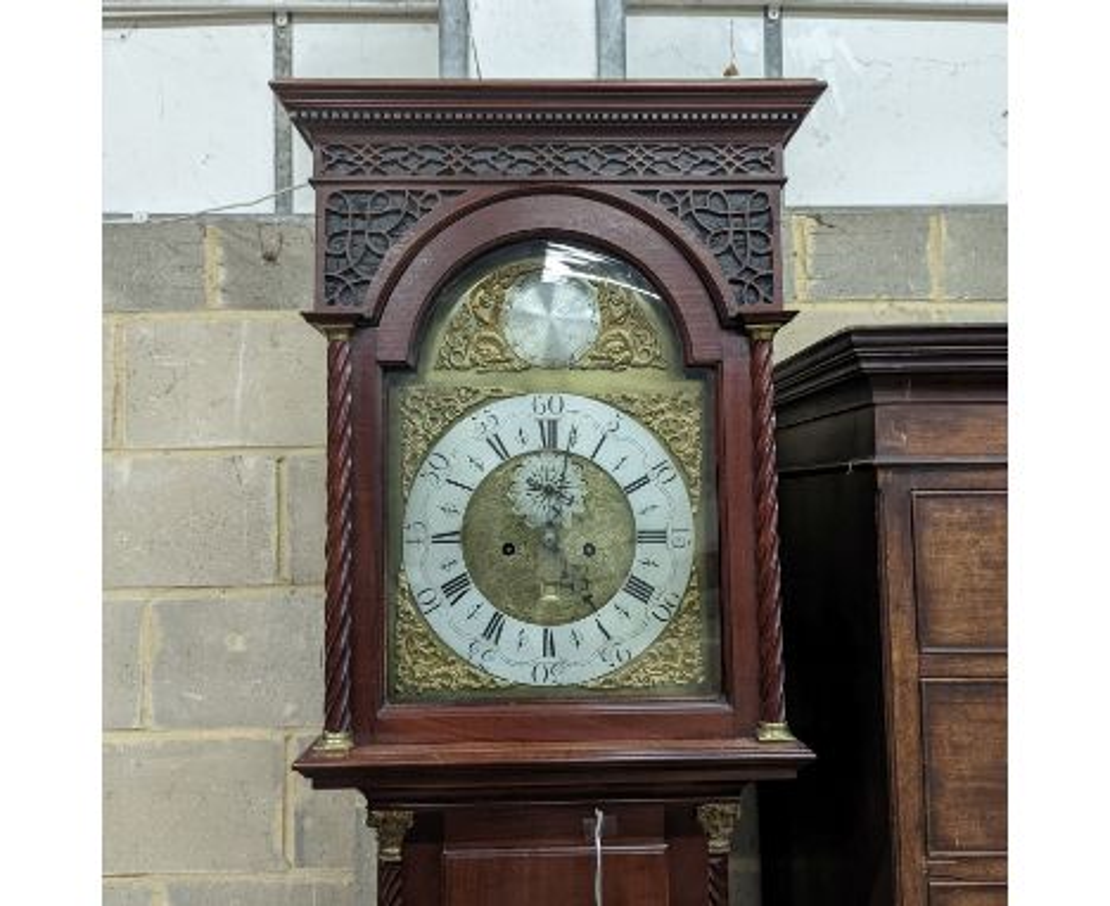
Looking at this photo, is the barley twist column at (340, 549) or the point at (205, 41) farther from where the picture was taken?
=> The point at (205, 41).
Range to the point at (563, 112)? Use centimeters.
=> About 160.0cm.
